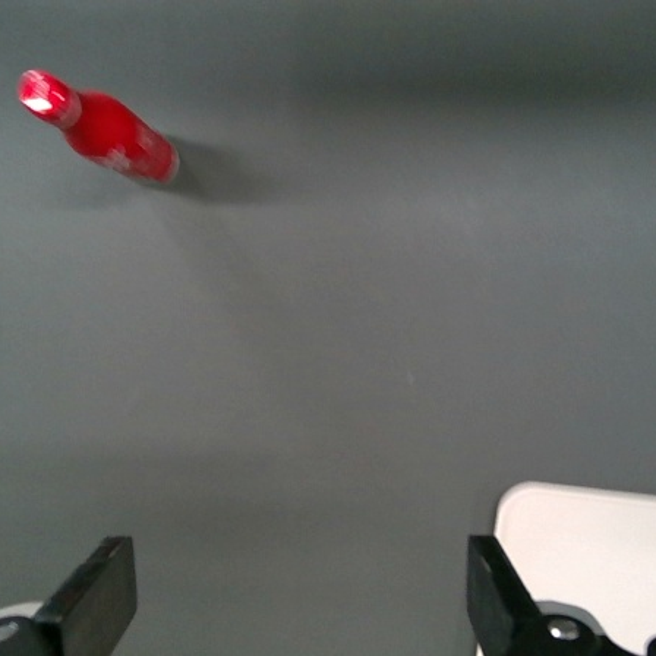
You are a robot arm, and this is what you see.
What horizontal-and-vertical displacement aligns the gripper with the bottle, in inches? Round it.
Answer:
left 6, then up 7
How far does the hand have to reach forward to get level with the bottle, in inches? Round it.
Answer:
11
